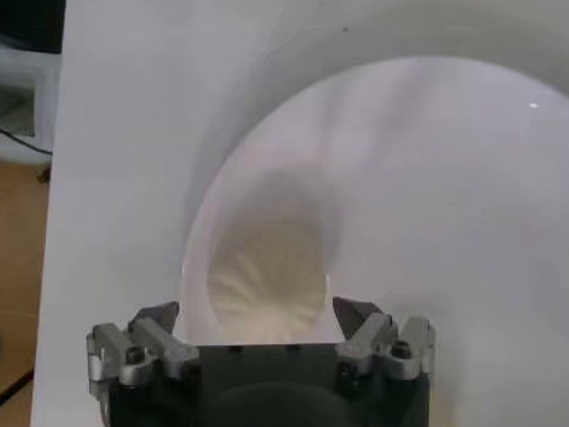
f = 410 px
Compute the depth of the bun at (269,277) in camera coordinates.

Looks like 25.3cm.

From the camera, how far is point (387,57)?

It's roughly 29.7cm from the lens.

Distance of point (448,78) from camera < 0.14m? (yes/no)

No.

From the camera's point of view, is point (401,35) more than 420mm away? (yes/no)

No.

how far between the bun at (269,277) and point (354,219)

My estimate is 7.9cm.

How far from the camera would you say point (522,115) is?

27.8cm.

